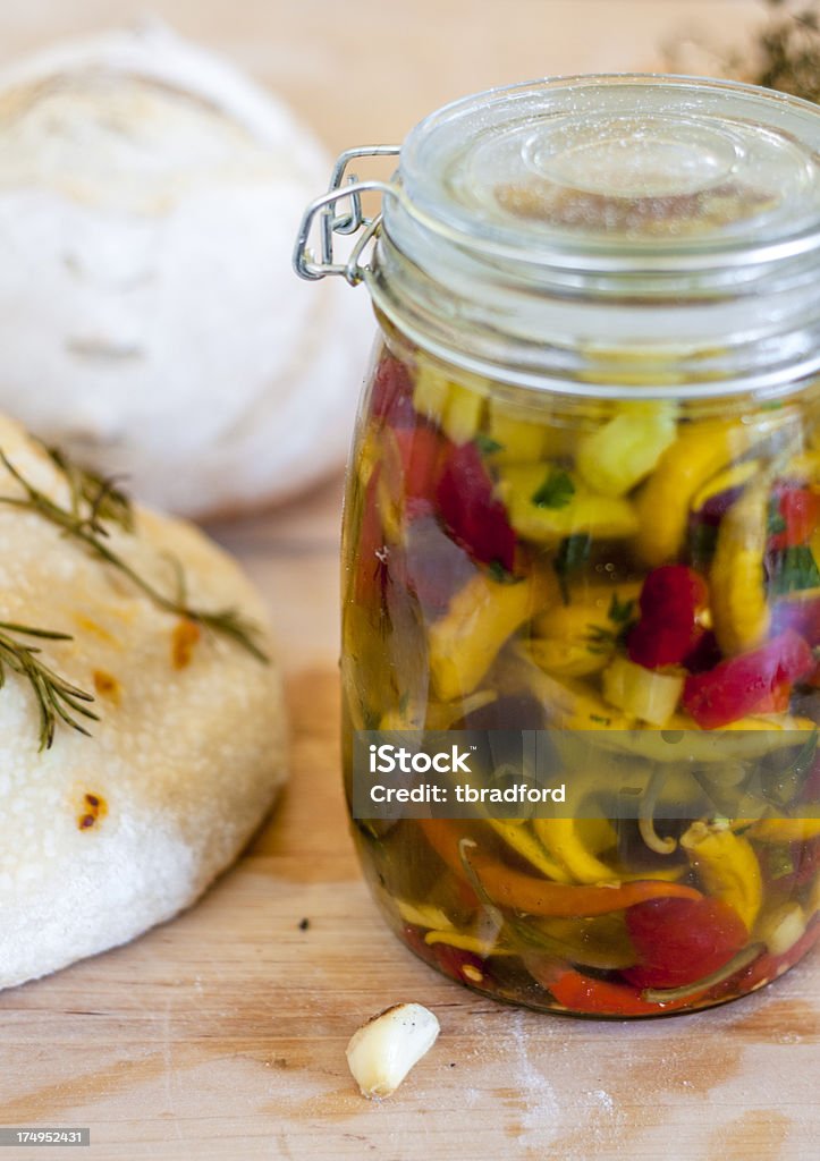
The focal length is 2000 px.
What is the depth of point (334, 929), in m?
0.441
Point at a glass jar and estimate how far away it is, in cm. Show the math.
Location: (589, 542)
Endpoints: (589, 83), (589, 1009)
Size in the image = 1009 - 83 = 926 px
Physical size ≈ 17.0 cm
Depth = focal length × physical size / size in the image = 2000 × 17.0 / 926 = 36.7 cm
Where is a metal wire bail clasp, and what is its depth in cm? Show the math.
Location: (340, 219)
Endpoints: (314, 280), (373, 145)
Size in the image = √((373 - 314)² + (280 - 145)²) = 147 px
Physical size ≈ 2.9 cm
Depth = focal length × physical size / size in the image = 2000 × 2.9 / 147 = 39.5 cm
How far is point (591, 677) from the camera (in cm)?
36.4
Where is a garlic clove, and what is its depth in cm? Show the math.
Location: (390, 1048)
Endpoints: (357, 1084), (427, 1008)
Size in the image = √((427 - 357)² + (1084 - 1008)²) = 103 px
Physical size ≈ 2.1 cm
Depth = focal length × physical size / size in the image = 2000 × 2.1 / 103 = 40.8 cm
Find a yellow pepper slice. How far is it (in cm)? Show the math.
Location: (742, 575)
Endpoints: (733, 654), (750, 486)
Size in the image = √((750 - 733)² + (654 - 486)²) = 169 px
Physical size ≈ 3.0 cm
Depth = focal length × physical size / size in the image = 2000 × 3.0 / 169 = 35.5 cm
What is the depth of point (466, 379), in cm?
36.3
